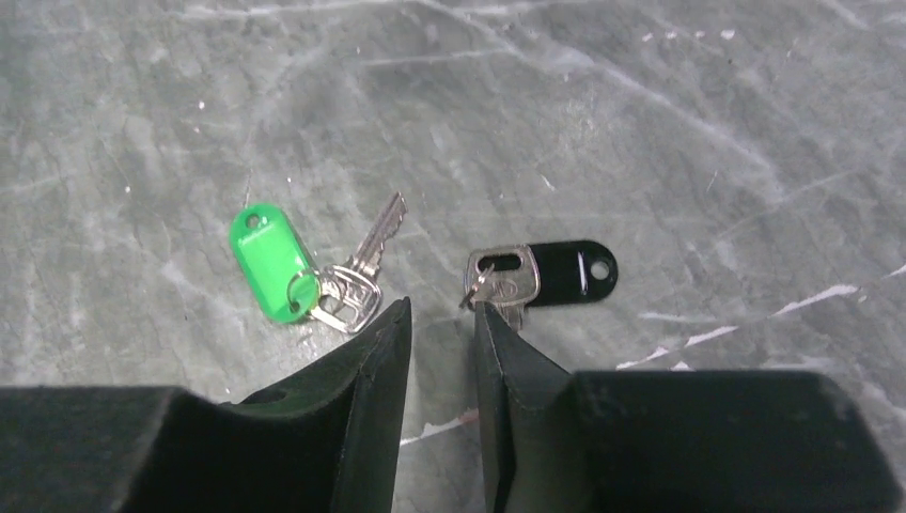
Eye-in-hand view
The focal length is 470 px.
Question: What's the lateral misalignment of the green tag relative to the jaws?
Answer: 0.06 m left.

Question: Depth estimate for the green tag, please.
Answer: Its depth is about 0.17 m.

